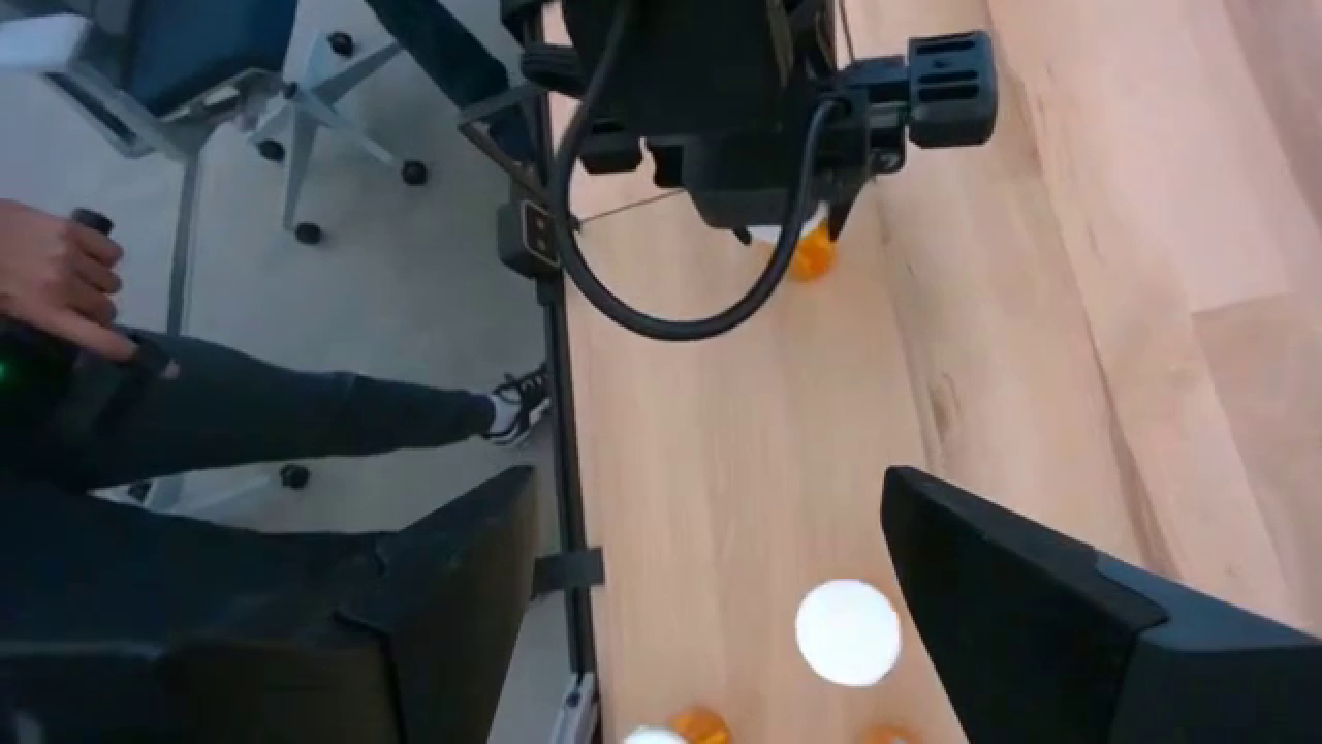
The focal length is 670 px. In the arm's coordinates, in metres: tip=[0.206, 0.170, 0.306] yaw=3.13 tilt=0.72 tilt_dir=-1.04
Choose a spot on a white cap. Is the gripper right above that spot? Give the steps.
White cap: pixel (847, 623)
Going straight down, the gripper lands at: (897, 528)
Error right in the image ≈ -0.015 m
Error up in the image ≈ -0.043 m
Image right, in the arm's axes = (cos(yaw), sin(yaw)) = (cos(3.13), sin(3.13)) = (-1.000, 0.012)
Image up, in the arm's axes = (-sin(yaw), cos(yaw)) = (-0.012, -1.000)
Move = error right × image right + error up × image up = -0.015 × (-1.000, 0.012) + (-0.043) × (-0.012, -1.000) = (0.016, 0.043) m
Goal = tip + move = (0.206, 0.170) + (0.016, 0.043) = (0.222, 0.213) m
Length of the move = √(0.016² + 0.043²) = 0.046 m
Lined up (within 0.02 m)? 0.046 ≥ 0.02, so no
